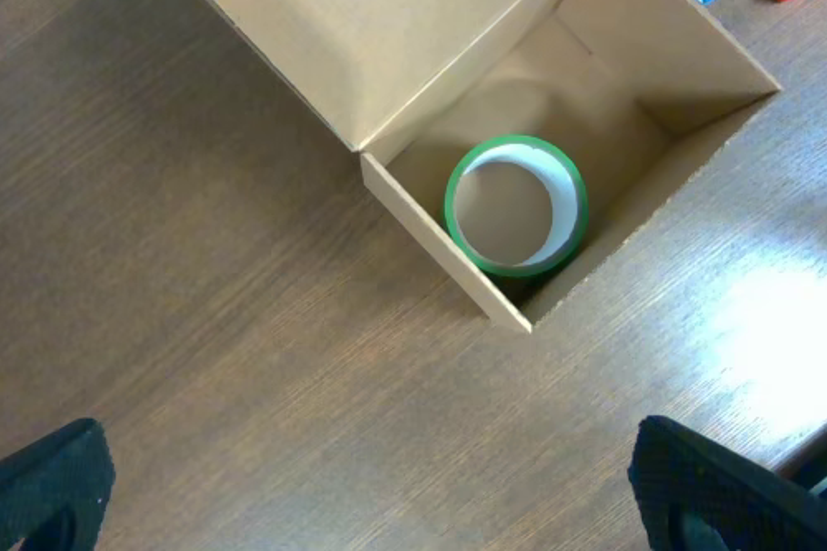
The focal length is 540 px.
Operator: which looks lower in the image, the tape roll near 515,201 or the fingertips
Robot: the fingertips
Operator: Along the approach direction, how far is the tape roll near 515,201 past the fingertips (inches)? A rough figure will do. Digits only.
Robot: 12
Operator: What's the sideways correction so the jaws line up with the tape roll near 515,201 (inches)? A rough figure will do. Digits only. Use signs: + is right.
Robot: 4
